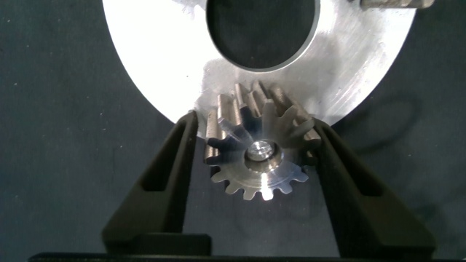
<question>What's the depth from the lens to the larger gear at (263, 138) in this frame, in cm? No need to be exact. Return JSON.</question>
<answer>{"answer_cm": 10}</answer>
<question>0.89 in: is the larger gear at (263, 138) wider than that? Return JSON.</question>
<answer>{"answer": true}</answer>
